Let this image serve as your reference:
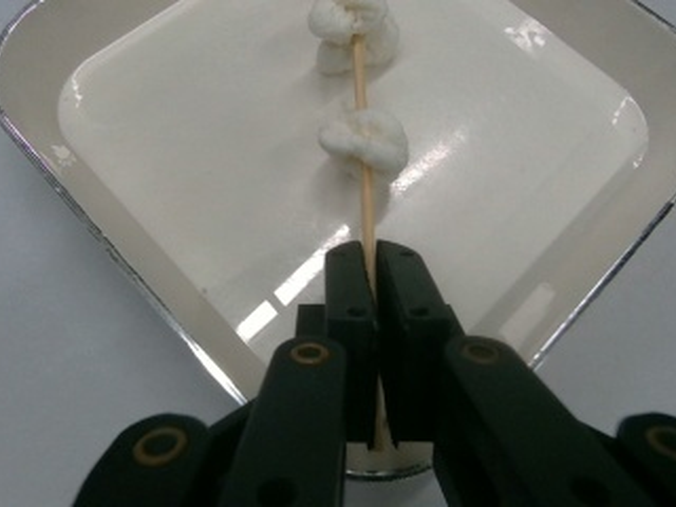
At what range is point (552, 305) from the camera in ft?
0.392

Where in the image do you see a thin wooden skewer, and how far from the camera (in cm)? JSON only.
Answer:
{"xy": [368, 203], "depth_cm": 10.5}

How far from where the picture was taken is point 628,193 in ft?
0.426

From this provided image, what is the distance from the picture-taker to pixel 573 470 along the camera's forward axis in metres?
0.049

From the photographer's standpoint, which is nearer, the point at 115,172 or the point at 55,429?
the point at 55,429

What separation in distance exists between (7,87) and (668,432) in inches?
5.83

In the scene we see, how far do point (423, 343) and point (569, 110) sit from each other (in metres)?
0.102

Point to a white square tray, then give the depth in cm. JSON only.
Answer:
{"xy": [191, 127], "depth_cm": 12.7}

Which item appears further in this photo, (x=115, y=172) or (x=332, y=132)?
(x=115, y=172)

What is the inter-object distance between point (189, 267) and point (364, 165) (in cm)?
5.1

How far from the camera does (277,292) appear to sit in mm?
115

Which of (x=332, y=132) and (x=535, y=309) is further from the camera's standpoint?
(x=535, y=309)

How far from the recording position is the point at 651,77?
0.136 m

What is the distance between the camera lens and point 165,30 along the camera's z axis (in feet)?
0.450

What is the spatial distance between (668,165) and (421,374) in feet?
0.332

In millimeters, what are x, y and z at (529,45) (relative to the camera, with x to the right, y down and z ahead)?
(60, -65, 146)

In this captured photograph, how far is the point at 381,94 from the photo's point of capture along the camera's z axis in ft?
0.446

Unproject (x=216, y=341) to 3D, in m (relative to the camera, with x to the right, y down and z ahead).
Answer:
(-0.029, 0.021, 0.108)

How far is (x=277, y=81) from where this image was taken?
0.134 meters
